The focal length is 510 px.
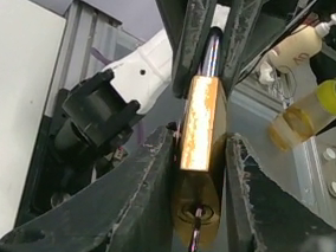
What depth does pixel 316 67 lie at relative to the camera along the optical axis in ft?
5.03

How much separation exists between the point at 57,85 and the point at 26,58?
0.06m

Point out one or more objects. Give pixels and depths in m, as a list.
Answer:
- brass padlock (198, 135): 0.126 m

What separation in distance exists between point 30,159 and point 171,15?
1.657 feet

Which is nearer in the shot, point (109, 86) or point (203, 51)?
point (203, 51)

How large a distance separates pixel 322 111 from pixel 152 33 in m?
0.35

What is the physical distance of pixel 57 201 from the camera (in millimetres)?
648

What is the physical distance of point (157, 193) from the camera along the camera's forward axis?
0.11m

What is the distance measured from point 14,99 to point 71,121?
136mm

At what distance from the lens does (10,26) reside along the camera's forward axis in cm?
77.1

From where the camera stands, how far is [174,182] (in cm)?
12.6

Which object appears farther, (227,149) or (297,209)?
(227,149)

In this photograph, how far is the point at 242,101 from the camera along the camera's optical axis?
1031 millimetres

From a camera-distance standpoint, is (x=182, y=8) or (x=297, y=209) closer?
(x=297, y=209)

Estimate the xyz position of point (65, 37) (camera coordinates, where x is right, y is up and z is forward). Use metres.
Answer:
(-0.161, 0.142, 0.823)

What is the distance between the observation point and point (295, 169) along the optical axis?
1.00 m

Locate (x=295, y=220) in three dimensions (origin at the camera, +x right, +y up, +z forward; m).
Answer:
(0.021, -0.015, 0.082)

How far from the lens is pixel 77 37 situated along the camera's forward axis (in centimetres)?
83.9
